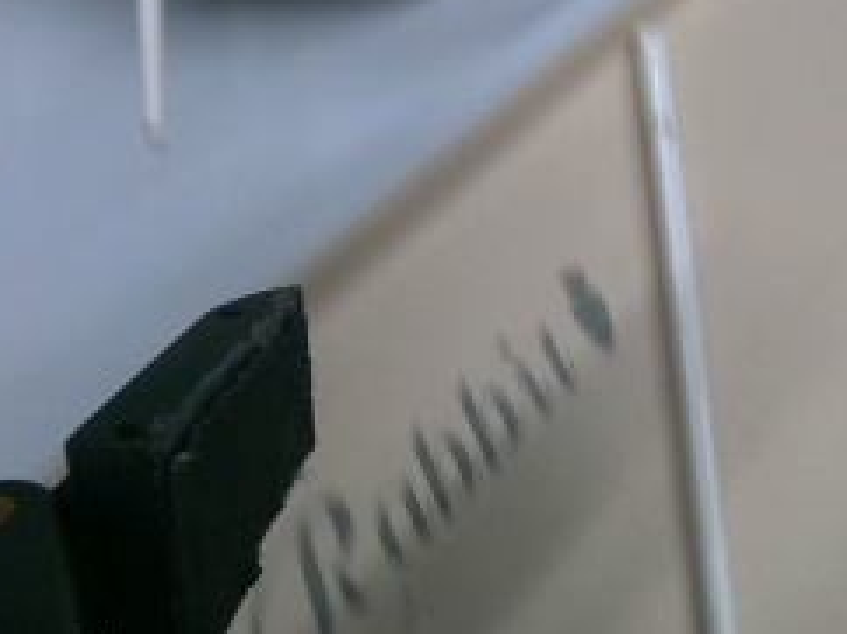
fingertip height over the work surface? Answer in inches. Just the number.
2.5
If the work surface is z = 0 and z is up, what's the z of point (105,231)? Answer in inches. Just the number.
0.0
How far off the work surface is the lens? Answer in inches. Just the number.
6.6
